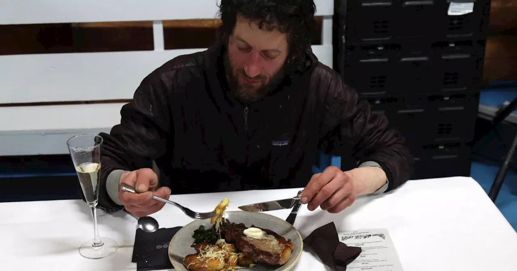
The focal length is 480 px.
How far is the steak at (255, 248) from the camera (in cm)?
102.5
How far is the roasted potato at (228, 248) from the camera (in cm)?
104.3
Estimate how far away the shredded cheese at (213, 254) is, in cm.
100.7
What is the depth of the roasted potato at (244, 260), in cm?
101.3
